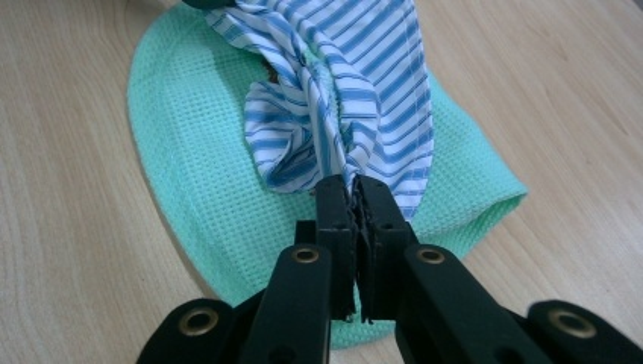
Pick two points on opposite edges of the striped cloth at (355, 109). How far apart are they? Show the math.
True size: about 7.9 cm
Opposite edges: (246, 109), (429, 109)
Size in the image = 429 - 246 = 183 px
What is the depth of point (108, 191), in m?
0.12
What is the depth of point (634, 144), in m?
0.24
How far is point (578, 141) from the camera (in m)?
0.22
